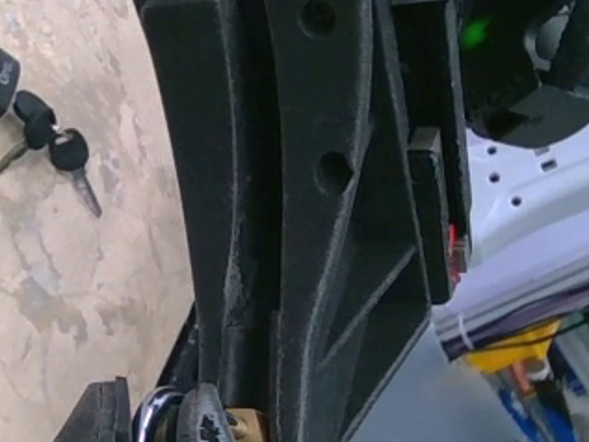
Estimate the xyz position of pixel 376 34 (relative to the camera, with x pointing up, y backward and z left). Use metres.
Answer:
(0.040, -0.177, -0.017)

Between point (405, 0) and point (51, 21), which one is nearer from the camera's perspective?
point (405, 0)

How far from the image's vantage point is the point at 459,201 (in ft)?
0.712

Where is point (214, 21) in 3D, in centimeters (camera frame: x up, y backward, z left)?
(4.3, -17.6, 1.8)

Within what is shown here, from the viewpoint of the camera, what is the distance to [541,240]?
82.0 centimetres

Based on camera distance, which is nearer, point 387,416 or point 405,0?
point 405,0

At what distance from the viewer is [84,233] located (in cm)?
45.1

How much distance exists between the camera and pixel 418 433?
70.4cm

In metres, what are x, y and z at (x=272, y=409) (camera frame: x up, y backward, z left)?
(-0.041, -0.174, 0.005)

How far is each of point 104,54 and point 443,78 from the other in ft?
1.360

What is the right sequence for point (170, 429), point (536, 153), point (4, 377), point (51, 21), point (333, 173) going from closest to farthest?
point (170, 429)
point (333, 173)
point (4, 377)
point (536, 153)
point (51, 21)

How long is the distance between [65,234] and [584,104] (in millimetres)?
272

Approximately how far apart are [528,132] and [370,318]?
0.131 meters

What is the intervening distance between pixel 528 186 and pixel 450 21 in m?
0.299

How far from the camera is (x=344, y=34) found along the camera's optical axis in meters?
0.168

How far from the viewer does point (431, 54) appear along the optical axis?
0.198 metres

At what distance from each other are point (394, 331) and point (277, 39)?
3.31 inches

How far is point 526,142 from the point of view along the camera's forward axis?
315mm

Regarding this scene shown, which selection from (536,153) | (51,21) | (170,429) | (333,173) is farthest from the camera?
(51,21)

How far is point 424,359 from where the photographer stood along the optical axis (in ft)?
2.630

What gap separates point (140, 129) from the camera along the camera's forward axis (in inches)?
22.04

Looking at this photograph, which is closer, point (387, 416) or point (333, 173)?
point (333, 173)

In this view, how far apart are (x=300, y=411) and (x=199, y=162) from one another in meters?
0.061
